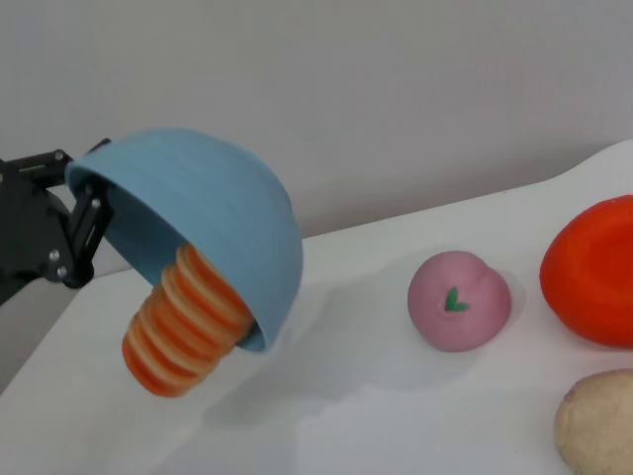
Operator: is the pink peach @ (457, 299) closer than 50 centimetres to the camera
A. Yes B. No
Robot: A
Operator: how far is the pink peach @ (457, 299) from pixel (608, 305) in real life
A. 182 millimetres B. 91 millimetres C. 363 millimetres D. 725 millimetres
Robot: B
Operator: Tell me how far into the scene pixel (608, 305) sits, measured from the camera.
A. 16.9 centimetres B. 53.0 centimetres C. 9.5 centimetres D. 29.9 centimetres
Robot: D
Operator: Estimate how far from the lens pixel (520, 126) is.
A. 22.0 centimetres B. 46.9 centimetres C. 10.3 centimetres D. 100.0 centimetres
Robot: B
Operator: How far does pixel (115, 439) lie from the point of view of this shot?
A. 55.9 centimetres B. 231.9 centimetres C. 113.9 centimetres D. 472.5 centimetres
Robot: A
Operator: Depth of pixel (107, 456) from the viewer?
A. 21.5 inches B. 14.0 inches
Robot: A
